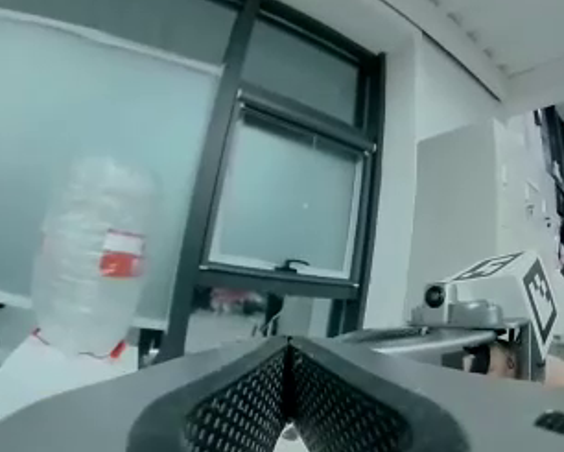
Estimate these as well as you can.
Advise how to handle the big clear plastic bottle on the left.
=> Support it with both hands
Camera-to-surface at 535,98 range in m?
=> I'd say 1.55 meters.
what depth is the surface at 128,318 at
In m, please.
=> Its depth is about 0.59 meters.
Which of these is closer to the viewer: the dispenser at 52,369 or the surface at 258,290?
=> It's the dispenser at 52,369.
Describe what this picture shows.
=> A wrist-level camera looks past dark textured gripper fingers toward a dark-framed frosted window, with a large clear water bottle on the left and a white block with black-and-white markers on the right.
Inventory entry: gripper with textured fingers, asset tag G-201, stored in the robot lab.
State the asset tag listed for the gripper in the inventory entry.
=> The gripper's asset tag is G-201.
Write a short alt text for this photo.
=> Gripper view of a room with windows
